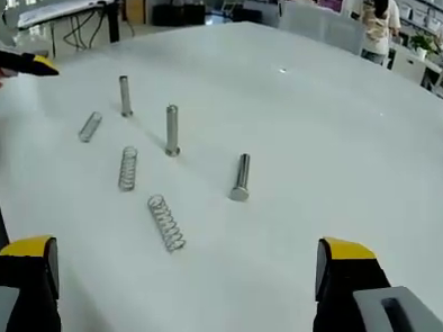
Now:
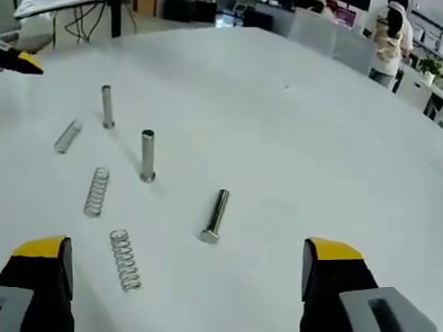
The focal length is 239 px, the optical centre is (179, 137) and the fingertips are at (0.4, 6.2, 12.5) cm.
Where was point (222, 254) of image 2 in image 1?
[253, 209]
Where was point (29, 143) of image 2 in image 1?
[52, 137]
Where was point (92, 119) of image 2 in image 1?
[110, 111]
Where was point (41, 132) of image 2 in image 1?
[62, 127]
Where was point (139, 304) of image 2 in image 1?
[185, 263]
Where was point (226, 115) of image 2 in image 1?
[235, 96]
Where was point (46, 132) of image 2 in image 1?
[67, 126]
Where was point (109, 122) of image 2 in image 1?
[127, 111]
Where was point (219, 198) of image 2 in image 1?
[242, 162]
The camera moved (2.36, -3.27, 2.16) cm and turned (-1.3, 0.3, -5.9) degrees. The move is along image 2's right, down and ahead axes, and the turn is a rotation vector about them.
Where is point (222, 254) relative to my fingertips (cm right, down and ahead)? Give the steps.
In image 1: (253, 209)
Lens distortion: too large to triangulate
Depth ≈ 18.5 cm
Right of the camera ≈ 3.6 cm
Down from the camera ≈ 10.1 cm
Offset = (right, down, depth) - fingertips = (3.6, 10.1, 18.5) - (0.4, 6.2, 12.5) = (3.2, 3.9, 6.0) cm
Is that point where the fingertips would close? no
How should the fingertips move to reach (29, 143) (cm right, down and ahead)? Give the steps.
In image 1: (52, 137)
Lens distortion: too large to triangulate
Depth ≈ 27.0 cm
Right of the camera ≈ -19.7 cm
Down from the camera ≈ 0.8 cm
Offset = (right, down, depth) - fingertips = (-19.7, 0.8, 27.0) - (0.4, 6.2, 12.5) = (-20.1, -5.4, 14.5) cm
Is that point where the fingertips would close? no
